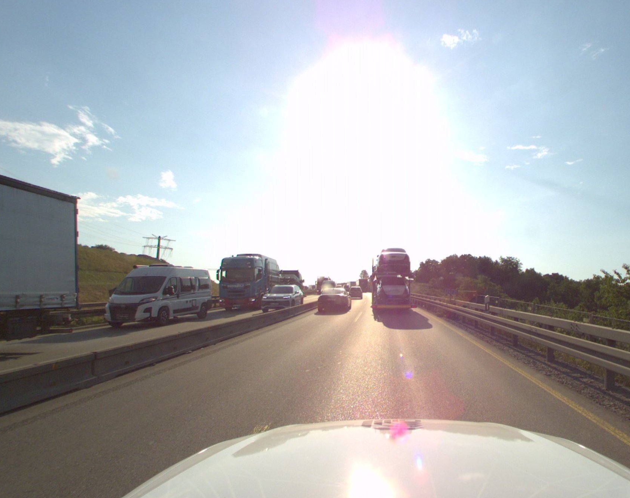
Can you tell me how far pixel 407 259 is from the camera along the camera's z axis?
1922 cm

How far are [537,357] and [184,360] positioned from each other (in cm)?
745

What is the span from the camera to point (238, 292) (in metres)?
25.1

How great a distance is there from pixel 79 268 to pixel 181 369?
18.3 feet

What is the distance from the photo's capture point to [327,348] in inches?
348

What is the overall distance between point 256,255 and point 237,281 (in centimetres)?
312

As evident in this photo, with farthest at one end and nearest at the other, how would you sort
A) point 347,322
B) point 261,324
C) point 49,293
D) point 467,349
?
point 347,322
point 261,324
point 49,293
point 467,349

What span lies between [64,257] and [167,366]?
502 cm

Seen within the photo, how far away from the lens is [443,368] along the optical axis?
621 cm

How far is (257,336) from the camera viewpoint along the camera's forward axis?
11863 mm

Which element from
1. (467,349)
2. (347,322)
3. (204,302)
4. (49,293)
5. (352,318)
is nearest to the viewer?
(467,349)

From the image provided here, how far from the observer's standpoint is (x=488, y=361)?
654 cm

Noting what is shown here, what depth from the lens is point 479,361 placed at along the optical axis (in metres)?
6.49

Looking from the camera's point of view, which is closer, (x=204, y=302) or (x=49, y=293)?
(x=49, y=293)

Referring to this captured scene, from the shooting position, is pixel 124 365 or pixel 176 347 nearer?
pixel 124 365

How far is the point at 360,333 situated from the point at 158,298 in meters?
8.61

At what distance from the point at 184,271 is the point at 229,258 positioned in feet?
24.8

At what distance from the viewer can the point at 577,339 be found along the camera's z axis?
193 inches

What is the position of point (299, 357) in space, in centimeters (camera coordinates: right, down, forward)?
(-29, 230, 785)

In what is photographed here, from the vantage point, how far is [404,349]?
8.32 metres

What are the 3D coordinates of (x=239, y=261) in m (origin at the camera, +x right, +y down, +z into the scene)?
(-4.68, 0.88, 25.29)

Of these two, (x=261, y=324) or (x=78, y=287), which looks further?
(x=261, y=324)

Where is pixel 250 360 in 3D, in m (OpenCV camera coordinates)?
(-1.29, 2.32, 7.90)
